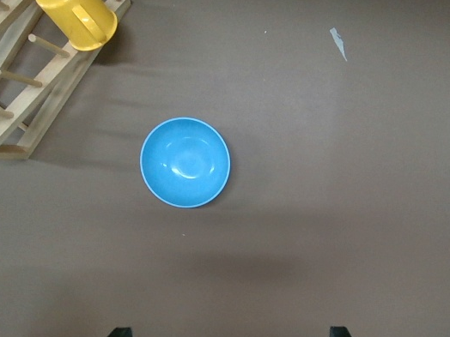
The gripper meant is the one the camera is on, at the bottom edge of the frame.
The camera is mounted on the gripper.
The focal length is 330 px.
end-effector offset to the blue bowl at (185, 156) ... Left: 100 mm, up: 112 mm, forward: 378 mm
